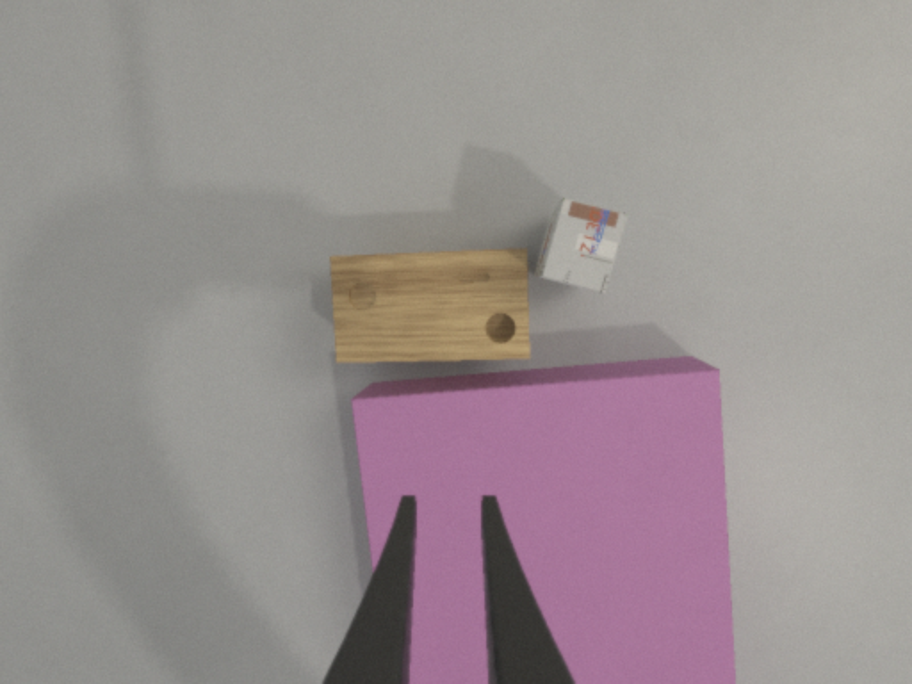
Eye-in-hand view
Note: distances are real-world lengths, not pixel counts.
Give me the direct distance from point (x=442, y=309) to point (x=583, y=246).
Approx. 81 millimetres.

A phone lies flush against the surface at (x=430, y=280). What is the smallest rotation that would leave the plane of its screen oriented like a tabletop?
Approx. 0°.

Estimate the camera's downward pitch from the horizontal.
Approx. 81°.

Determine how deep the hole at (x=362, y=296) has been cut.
Approx. 4 millimetres.

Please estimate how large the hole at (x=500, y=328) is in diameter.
Approx. 15 millimetres.

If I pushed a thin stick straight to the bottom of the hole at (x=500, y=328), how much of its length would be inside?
Approx. 13 millimetres.

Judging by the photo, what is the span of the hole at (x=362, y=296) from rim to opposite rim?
Approx. 14 millimetres.

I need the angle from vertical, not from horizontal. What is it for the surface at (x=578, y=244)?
Approx. 90°.

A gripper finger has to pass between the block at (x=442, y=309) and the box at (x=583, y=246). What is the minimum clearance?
Approx. 5 millimetres.

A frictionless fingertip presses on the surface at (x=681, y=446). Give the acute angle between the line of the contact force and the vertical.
Approx. 0°.

